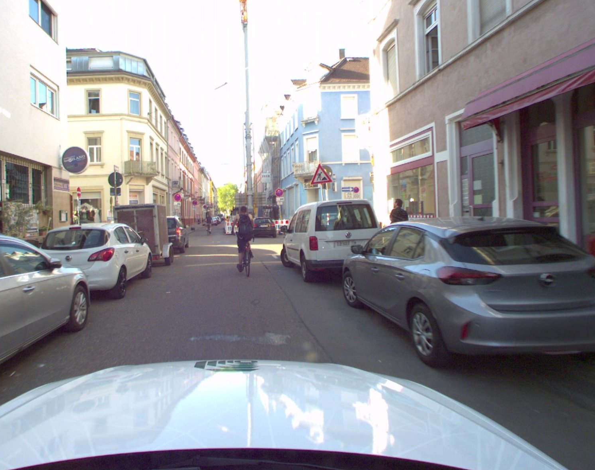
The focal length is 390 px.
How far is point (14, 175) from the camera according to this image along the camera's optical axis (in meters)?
9.96

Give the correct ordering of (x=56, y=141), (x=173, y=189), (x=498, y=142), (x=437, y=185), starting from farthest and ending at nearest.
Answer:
(x=173, y=189), (x=56, y=141), (x=437, y=185), (x=498, y=142)

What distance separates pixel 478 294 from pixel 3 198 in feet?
33.5

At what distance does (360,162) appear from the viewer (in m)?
29.6

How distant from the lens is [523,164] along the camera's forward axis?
28.7 ft

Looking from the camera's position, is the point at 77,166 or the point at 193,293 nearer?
the point at 193,293

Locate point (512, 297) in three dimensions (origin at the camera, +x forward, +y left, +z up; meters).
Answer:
(3.89, -1.82, -0.53)

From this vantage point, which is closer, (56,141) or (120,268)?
(120,268)

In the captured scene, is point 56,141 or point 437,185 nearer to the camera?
point 437,185

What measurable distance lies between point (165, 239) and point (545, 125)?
1028cm

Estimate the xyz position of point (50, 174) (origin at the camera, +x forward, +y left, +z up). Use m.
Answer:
(11.96, 8.60, 2.07)

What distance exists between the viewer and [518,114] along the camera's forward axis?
28.5 feet

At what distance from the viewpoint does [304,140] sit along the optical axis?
2999cm

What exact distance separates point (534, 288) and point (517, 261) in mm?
272

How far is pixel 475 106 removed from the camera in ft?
27.5

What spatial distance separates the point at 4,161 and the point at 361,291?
33.7 ft

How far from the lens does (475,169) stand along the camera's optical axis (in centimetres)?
1024

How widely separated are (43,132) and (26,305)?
10.5 m

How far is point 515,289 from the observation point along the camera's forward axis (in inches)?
153

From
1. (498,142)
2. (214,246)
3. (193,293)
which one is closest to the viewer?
(193,293)

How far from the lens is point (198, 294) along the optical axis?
7.33 m

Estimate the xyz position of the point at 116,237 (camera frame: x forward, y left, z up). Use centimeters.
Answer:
(719, 363, -6)

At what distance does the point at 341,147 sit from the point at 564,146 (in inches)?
881
